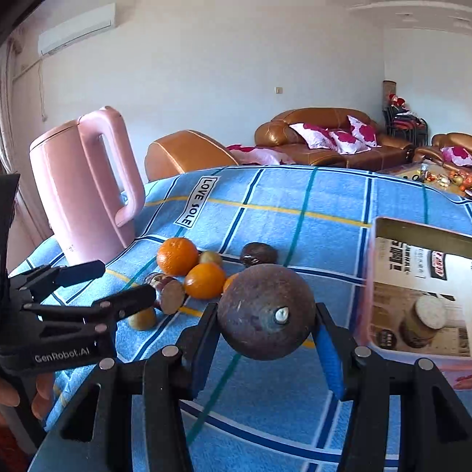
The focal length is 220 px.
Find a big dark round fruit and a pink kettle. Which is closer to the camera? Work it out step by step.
Big dark round fruit: pixel (262, 291), depth ≈ 9.6 cm
Pink kettle: pixel (89, 218), depth ≈ 23.4 cm
Compare the depths: 9.6 < 23.4
Closer: big dark round fruit
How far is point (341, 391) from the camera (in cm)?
6.3
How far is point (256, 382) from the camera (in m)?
0.13
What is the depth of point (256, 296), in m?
0.10
